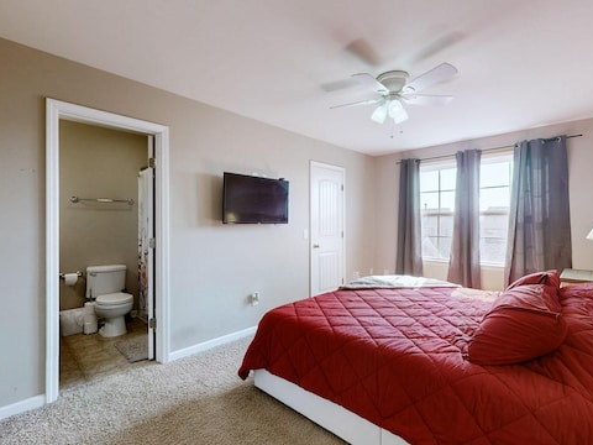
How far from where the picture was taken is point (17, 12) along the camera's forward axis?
1757 mm

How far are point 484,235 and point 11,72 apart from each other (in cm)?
503

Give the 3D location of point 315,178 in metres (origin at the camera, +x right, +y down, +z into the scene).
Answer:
(0.26, -0.60, 4.29)

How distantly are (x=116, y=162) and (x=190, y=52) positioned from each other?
2507 mm

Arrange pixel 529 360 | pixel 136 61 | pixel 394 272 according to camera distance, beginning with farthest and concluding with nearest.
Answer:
pixel 394 272 > pixel 136 61 > pixel 529 360

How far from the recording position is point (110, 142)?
4.01m

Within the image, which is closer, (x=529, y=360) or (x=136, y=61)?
(x=529, y=360)

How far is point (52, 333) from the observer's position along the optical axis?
216 centimetres

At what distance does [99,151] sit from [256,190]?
2.16 metres

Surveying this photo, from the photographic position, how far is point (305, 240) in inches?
163

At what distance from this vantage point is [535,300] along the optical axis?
1537 mm

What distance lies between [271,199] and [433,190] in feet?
8.66

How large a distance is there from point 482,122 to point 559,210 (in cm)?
133

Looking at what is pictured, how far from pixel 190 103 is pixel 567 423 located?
323 cm

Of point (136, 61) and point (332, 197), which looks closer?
point (136, 61)

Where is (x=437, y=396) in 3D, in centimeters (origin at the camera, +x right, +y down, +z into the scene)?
(62, 76, 139)

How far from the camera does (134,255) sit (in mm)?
4145

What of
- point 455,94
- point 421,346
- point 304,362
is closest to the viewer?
point 421,346

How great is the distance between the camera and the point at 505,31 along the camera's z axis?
1.90 m

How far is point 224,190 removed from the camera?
122 inches

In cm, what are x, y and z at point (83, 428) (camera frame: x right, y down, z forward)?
(-128, 124, 189)

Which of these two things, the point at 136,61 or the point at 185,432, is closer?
the point at 185,432

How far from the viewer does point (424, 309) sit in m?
2.26
